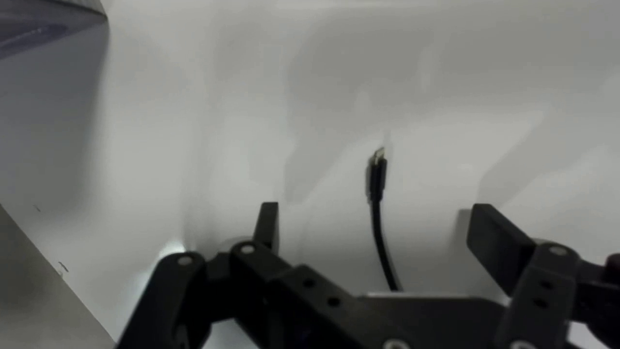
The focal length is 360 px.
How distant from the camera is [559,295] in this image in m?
0.09

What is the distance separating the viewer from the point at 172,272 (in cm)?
10.1

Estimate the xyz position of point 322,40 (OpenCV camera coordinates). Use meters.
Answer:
(0.005, -0.058, 0.151)

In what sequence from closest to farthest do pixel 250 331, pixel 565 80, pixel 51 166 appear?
pixel 250 331 < pixel 565 80 < pixel 51 166

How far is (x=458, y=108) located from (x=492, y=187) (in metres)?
0.04

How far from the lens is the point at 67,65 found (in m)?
0.16

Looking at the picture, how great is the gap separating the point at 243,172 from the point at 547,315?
131mm

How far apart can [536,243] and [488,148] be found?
0.172 ft

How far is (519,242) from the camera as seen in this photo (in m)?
0.13

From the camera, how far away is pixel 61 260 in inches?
7.77

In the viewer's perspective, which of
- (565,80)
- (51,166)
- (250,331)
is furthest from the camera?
(51,166)

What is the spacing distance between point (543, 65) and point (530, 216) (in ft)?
0.23

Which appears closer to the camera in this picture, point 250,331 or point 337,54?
point 250,331

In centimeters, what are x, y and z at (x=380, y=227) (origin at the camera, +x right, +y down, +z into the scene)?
(3.5, 2.5, 17.9)

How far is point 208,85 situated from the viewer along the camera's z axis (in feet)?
0.53

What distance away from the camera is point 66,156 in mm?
176

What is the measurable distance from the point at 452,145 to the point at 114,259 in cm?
18.5

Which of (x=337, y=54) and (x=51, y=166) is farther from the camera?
(x=51, y=166)

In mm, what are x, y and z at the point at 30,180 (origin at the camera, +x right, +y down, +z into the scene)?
(-144, 2, 182)

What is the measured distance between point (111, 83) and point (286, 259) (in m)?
0.12

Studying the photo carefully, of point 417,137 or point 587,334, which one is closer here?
point 417,137

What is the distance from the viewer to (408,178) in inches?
6.69

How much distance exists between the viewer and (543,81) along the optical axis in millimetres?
151
